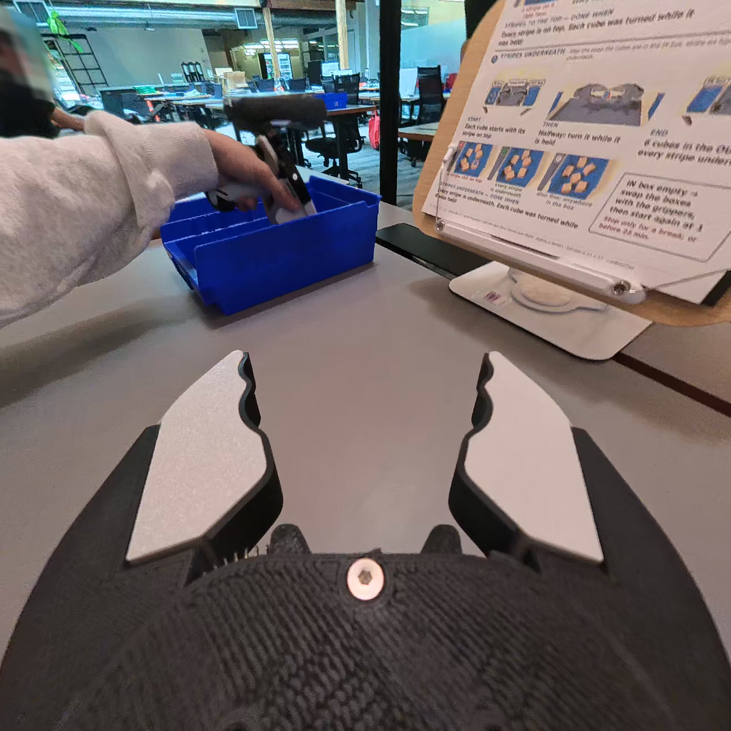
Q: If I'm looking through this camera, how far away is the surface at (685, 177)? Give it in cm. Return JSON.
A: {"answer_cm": 22.6}
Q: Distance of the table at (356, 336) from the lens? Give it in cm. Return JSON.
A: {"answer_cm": 38.3}
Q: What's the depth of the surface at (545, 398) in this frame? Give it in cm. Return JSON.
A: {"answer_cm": 9.5}
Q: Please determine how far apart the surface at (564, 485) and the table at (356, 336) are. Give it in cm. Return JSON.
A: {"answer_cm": 32.5}
